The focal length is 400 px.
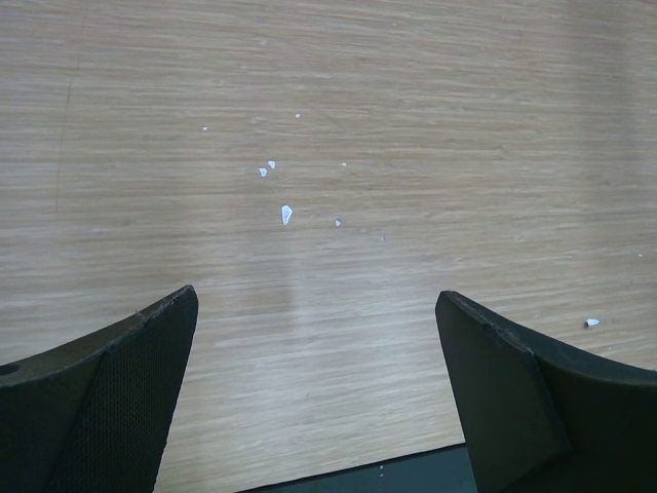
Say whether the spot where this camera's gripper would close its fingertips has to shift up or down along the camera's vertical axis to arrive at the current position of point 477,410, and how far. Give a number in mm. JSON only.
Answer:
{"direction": "down", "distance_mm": 28}

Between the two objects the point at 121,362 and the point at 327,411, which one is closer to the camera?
the point at 121,362

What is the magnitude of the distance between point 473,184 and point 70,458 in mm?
393

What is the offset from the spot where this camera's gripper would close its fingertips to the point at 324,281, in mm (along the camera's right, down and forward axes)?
(-1, 11, 204)

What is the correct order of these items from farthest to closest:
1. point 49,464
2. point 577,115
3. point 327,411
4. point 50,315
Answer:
point 577,115 → point 327,411 → point 50,315 → point 49,464

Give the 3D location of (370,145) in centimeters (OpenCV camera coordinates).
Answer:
(3.8, -9.6, 37.5)

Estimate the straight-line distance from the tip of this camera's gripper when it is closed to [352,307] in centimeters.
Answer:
21.3

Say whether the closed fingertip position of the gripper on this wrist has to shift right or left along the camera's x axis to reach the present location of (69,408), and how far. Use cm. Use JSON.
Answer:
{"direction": "left", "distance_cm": 4.5}

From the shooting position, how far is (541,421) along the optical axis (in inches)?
3.19

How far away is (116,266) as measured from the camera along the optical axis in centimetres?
31.1

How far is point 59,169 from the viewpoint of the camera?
1.001 feet

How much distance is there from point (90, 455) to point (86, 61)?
0.336m

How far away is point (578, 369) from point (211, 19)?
37.9 centimetres

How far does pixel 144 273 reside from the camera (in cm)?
31.5

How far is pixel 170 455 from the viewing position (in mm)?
310

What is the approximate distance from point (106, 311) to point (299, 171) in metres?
0.192

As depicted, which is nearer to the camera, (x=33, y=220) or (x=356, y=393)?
(x=33, y=220)

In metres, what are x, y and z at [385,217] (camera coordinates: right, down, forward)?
(0.052, -0.029, 0.373)

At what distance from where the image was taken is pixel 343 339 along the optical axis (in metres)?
0.354

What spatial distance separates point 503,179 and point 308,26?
9.54 inches

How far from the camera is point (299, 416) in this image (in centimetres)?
33.9

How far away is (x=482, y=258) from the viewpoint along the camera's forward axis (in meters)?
0.397

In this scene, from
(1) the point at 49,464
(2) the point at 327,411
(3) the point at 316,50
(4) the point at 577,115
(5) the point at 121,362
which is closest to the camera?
(1) the point at 49,464

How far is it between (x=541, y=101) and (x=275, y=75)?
0.944 feet

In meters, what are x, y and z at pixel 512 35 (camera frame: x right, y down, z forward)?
(0.197, -0.229, 0.429)

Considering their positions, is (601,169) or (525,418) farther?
(601,169)

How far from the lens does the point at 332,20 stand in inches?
14.75
